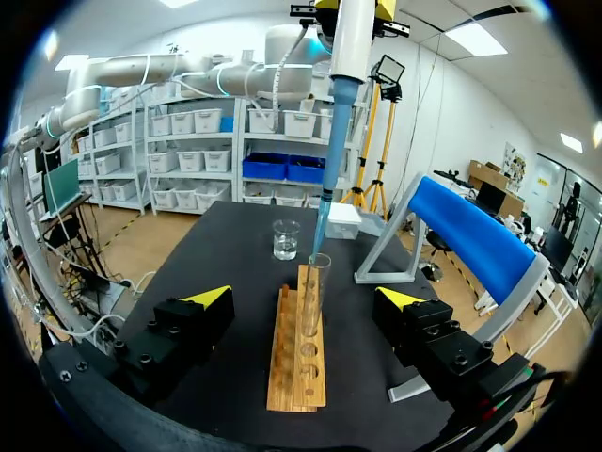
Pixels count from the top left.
Depth reading at the spot at (443, 172), in cm? Round it. Spell it out.

One hundred ninety-three centimetres.

Depth estimate for the tube @ (315, 292), please. Give it in cm. Round it. Spell it out.

Nineteen centimetres.

For the log: distance between the tube @ (315, 292) and the rack @ (299, 359), in cm? Round it. Spell it out.

Nine centimetres.

Of the rack @ (299, 359) and the spot at (440, 234), which is a longer way from the camera?

The spot at (440, 234).

What's the camera depth reading for the spot at (345, 234), in cm? Round it. Spell it out.

Sixty centimetres.

Depth reading at the spot at (248, 350), in cm? Round it. Spell it out.

Twenty-six centimetres.

Assess if the spot at (150, 303) is at a larger distance from the camera than the spot at (143, 145).

No.

